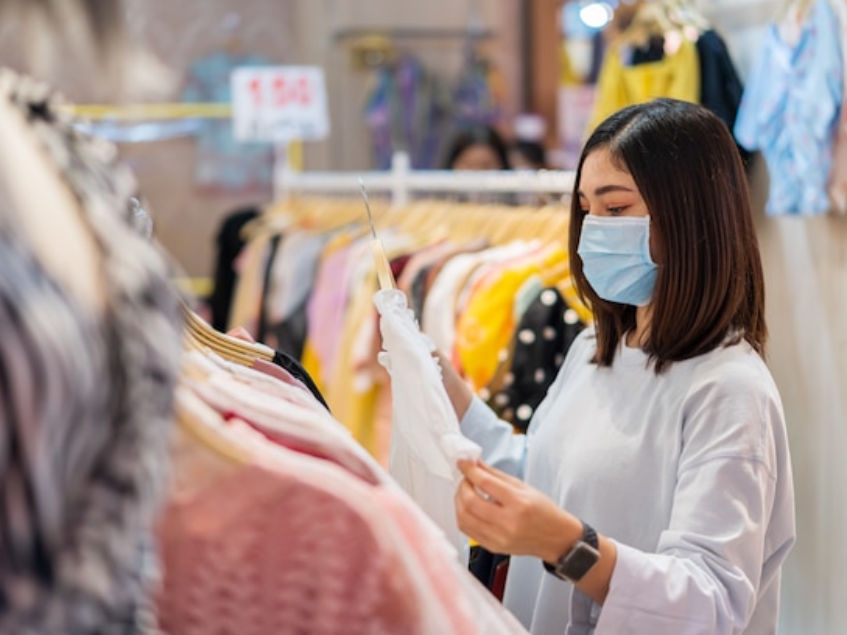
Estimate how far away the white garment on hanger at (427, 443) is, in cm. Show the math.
Edge pixels: (382, 289), (466, 564)
Physical span ≈ 33.2 cm
Span in pixels = √((466 - 382)² + (564 - 289)²) = 288 px
Focal length ≈ 1290 px
Distance = focal length × physical span / span in pixels = 1290 × 33.2 / 288 = 148.7 cm
